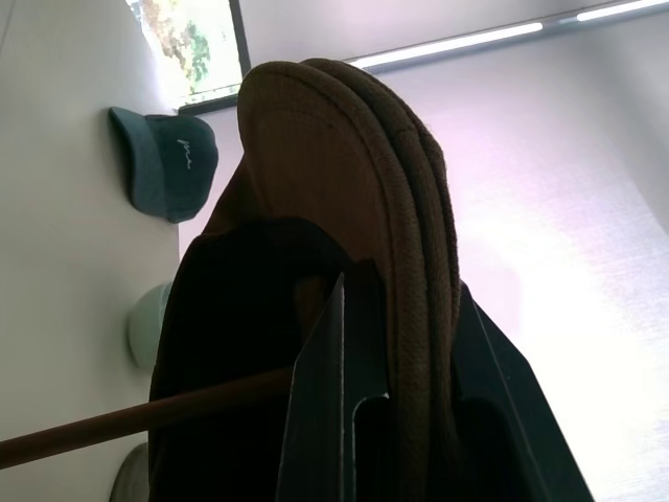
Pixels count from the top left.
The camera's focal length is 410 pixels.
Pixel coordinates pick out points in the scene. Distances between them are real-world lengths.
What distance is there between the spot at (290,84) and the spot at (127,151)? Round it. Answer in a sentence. A straight line from the spot at (290,84) to the spot at (127,151) would be 58 centimeters long.
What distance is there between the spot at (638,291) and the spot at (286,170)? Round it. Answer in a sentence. The vector from the spot at (638,291) to the spot at (286,170) has a length of 82 centimeters.
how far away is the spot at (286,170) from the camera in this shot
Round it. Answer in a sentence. Relative to the camera, the spot at (286,170) sits at a depth of 12 centimeters.
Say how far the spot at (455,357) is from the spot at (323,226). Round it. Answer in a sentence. Measured in 3D, the distance from the spot at (455,357) to the spot at (323,226) is 7 centimeters.
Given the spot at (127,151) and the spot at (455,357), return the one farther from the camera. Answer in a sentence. In this photo, of the spot at (127,151) and the spot at (455,357), the more distant one is the spot at (127,151).
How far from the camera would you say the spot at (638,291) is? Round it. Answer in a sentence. The image puts the spot at (638,291) at a depth of 72 centimeters.
